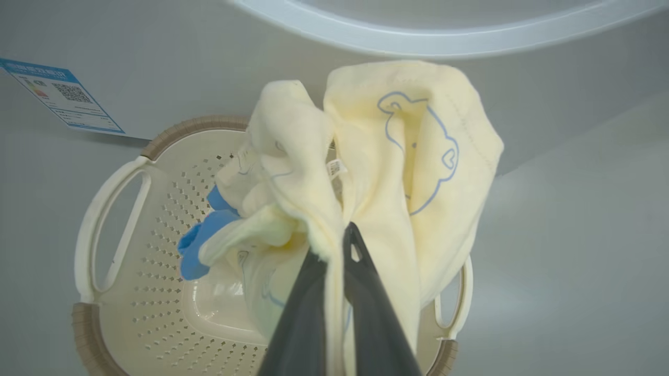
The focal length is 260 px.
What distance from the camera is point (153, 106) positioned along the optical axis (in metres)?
0.214

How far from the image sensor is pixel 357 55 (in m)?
0.172

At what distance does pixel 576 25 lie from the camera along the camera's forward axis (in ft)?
0.504

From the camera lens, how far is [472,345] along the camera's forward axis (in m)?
0.342

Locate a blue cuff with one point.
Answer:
(197,242)

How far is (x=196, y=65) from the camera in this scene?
6.79 inches

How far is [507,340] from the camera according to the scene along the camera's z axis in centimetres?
36.1

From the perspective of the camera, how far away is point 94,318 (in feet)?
0.446

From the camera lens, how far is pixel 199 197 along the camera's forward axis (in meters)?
0.257

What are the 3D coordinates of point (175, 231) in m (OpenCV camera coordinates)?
(-0.145, 0.047, 0.235)

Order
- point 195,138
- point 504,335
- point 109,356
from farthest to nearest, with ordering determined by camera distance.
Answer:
point 504,335 → point 195,138 → point 109,356

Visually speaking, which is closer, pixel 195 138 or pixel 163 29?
pixel 163 29

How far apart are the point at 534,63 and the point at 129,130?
359 mm

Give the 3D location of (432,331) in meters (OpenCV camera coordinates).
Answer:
(0.082, 0.125, 0.210)

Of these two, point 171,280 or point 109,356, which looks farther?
point 171,280

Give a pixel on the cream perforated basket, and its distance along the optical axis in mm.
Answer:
[157, 251], 208 mm

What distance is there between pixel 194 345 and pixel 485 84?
32.7cm

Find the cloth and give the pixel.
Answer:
(418, 156)

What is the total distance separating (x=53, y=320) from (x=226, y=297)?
16.4 cm

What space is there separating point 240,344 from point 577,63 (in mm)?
370
